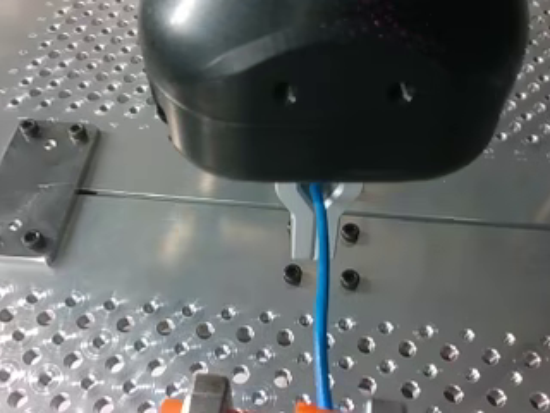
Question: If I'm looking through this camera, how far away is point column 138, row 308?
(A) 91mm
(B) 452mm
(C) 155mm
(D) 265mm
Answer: D

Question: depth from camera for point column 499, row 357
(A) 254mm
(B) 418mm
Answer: A

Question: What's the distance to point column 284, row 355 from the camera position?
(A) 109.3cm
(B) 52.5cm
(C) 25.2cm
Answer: C

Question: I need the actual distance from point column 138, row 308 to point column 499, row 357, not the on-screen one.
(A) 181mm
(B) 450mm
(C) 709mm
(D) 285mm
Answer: A

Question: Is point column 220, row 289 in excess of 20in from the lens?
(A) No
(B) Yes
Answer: A

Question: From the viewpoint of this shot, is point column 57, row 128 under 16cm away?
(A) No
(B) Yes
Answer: A

